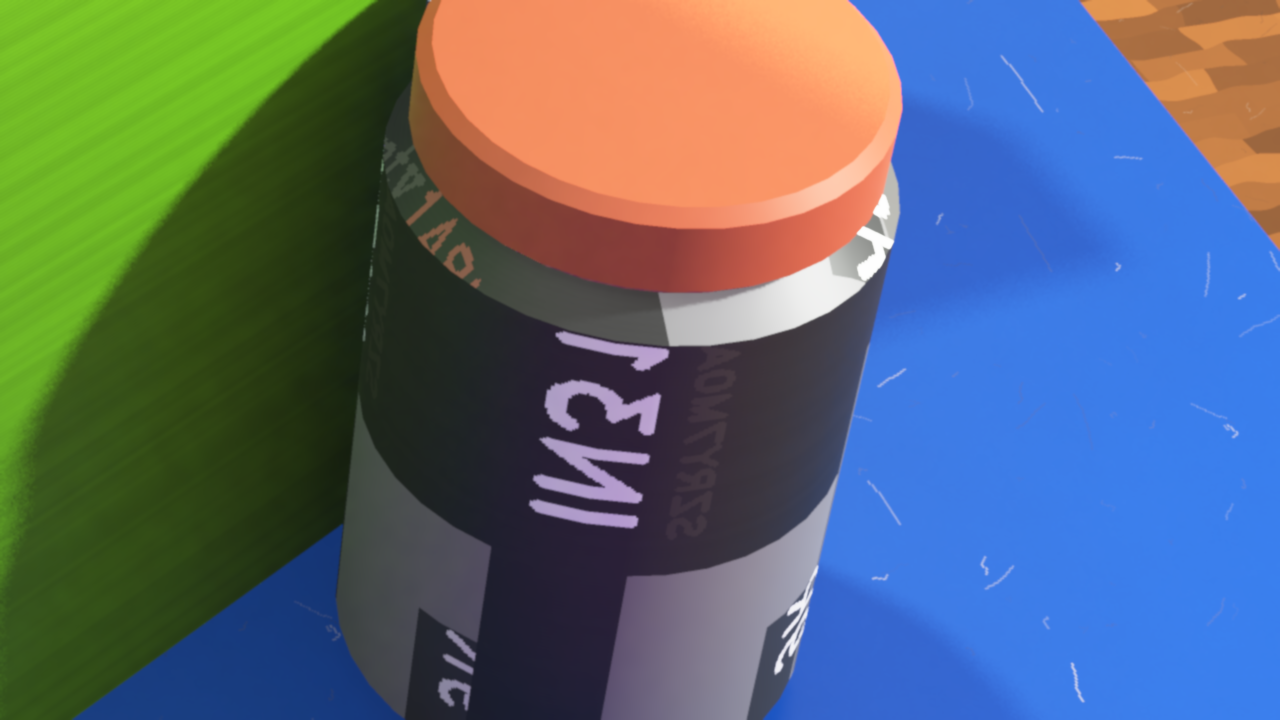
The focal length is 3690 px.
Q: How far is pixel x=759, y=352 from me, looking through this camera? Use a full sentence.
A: The distance between the lens and pixel x=759, y=352 is 0.50 m.
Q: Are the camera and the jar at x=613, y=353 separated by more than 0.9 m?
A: nope
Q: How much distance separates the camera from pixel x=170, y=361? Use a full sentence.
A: The range from the camera to pixel x=170, y=361 is 0.52 m.
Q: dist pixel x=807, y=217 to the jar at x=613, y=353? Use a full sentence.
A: In the real scene, pixel x=807, y=217 and the jar at x=613, y=353 are separated by 0.03 m, point to point.
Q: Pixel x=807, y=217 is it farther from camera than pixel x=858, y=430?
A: nope
